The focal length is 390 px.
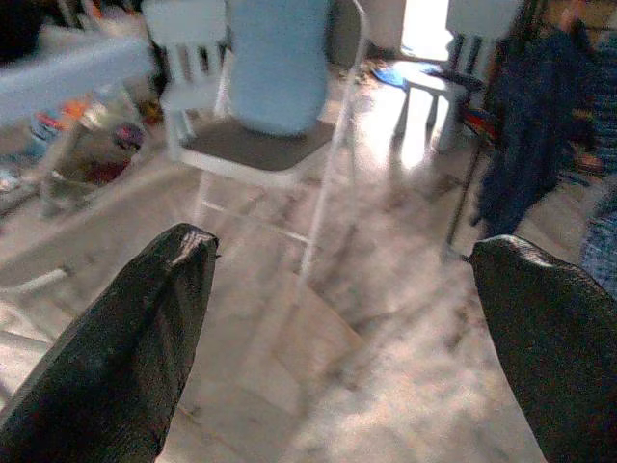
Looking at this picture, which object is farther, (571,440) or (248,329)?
(248,329)

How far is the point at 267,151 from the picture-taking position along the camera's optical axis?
95.3cm

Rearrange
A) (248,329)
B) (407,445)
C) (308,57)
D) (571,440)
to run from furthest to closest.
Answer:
(248,329) > (308,57) > (407,445) > (571,440)

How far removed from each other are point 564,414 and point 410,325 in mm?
1031

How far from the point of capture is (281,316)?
110.2cm

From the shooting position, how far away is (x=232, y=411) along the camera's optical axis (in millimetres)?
901

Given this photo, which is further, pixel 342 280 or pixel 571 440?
pixel 342 280

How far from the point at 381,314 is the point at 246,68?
2.467 feet

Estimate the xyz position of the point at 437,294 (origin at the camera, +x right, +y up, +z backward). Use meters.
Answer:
(0.374, -0.189, -1.122)

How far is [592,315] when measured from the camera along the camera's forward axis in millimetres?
65

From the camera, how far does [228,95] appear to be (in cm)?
106.2

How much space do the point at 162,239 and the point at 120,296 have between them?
0.070 ft

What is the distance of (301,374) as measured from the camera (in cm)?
96.3

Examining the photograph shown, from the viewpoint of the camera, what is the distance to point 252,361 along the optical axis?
0.997 meters

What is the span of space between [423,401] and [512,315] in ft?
3.027

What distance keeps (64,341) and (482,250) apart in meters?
0.090

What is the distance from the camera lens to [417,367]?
0.957 m

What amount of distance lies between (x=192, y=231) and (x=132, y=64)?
2.016 feet

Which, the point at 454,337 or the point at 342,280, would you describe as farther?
the point at 342,280

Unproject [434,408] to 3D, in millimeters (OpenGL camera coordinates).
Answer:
(289, -407, -884)

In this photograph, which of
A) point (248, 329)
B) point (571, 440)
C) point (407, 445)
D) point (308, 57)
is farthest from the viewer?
point (248, 329)

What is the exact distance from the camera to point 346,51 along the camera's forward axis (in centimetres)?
93.5

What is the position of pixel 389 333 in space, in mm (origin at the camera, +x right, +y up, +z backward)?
(219, -276, -1035)
